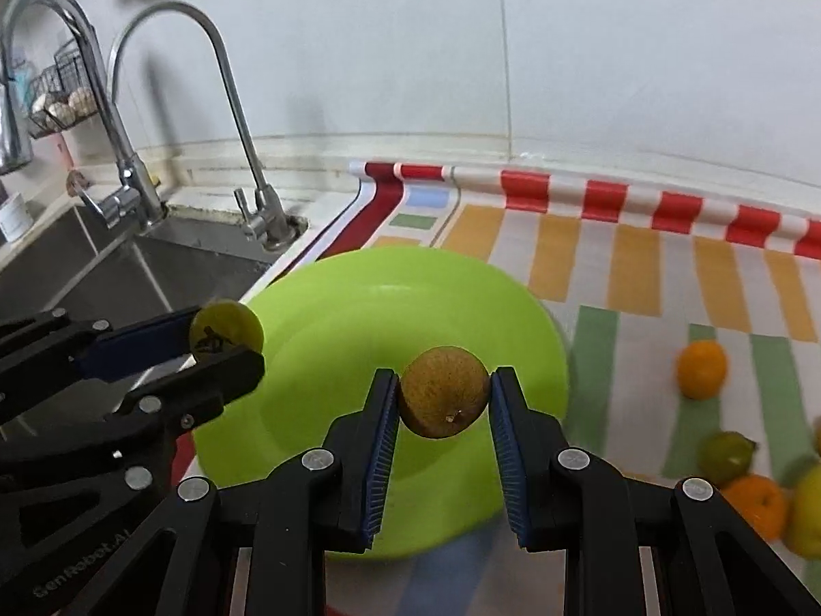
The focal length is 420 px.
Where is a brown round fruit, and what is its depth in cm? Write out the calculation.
Position in the image: (443, 393)
Endpoints: (441, 346), (446, 438)
Size in pixels = √((446 - 441)² + (438 - 346)²) = 92 px
True size ≈ 2.6 cm
Distance from the camera = focal length × true size / size in pixels = 420 × 2.6 / 92 = 11.9 cm
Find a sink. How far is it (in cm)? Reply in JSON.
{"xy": [96, 276], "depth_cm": 42.6}
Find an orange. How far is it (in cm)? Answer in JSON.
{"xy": [702, 369], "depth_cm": 19.4}
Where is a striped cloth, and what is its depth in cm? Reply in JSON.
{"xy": [642, 276], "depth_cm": 29.2}
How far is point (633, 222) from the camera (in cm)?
34.1
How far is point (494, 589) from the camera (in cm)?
14.4
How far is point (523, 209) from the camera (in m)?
0.377
